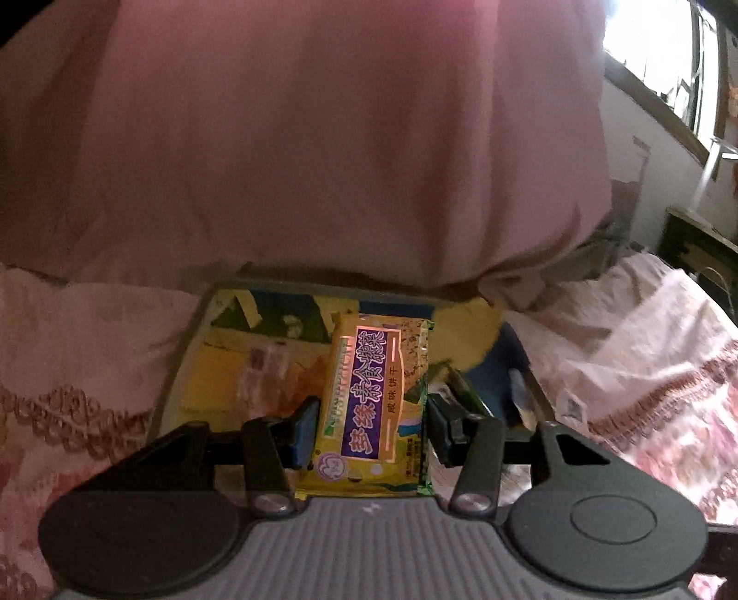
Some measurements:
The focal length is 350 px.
Please compute the straight-line distance between the pink quilt at 323,139 and the shallow cardboard tray at 184,369. (Unit: centimeters) Answer in a sentence. The distance of the pink quilt at 323,139 from the shallow cardboard tray at 184,369 is about 36.0 cm.
What's the camera-distance offset of the pink quilt at 323,139 beyond the shallow cardboard tray at 184,369 (centimeters)? Answer in a sentence. The depth gap between the shallow cardboard tray at 184,369 and the farther pink quilt at 323,139 is 16.3 cm.
Along the viewing direction, how far away is the yellow biscuit packet at 376,406 (centimeters)? Answer in a sentence. In camera coordinates, the yellow biscuit packet at 376,406 has a depth of 13.8 cm.
What depth would a depth sensor at the camera report for the point at 592,531 (centimeters)? Answer in a sentence. From where the picture was taken, the point at 592,531 is about 4.4 cm away.
How far away from the viewer does the point at 348,295 sit (centimeters)? Answer in a sentence. The point at 348,295 appears at a camera distance of 41.4 cm.
Which is further off, the point at 147,424 or the point at 280,132? Answer in a sentence. From the camera's viewpoint, the farther of the point at 147,424 and the point at 280,132 is the point at 280,132.
How far off is the point at 404,266 from whoever took this picture (centimeters)? Answer in a sentence. The camera sees the point at 404,266 at a depth of 49.4 cm.
